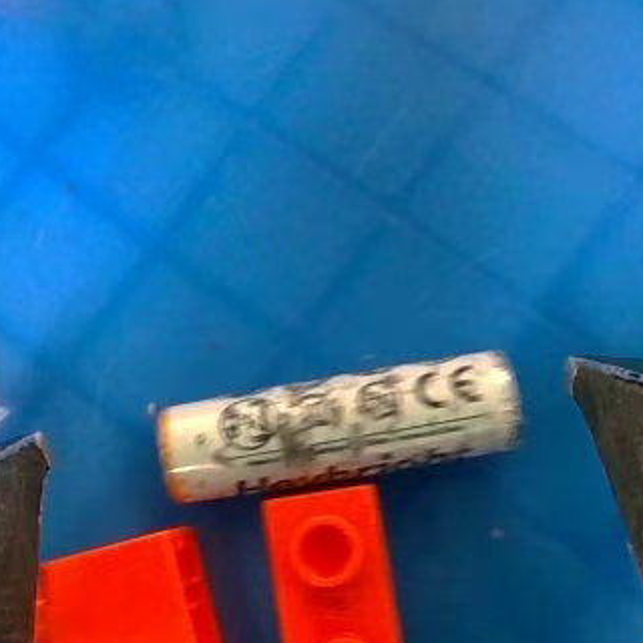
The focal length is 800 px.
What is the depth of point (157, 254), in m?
0.134
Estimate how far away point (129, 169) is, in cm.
13.7
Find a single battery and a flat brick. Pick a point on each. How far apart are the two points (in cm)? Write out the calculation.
Single battery: pixel (340, 424), depth ≈ 11.0 cm
Flat brick: pixel (336, 605), depth ≈ 11.0 cm
Gap in the image plane ≈ 2.5 cm
Depth gap = 11.0 - 11.0 = 0.0 cm
Straight-line distance = √(gap in the image plane² + depth gap²) = √(2.5² + 0.0²) = 2.5 cm
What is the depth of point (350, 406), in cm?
11.1
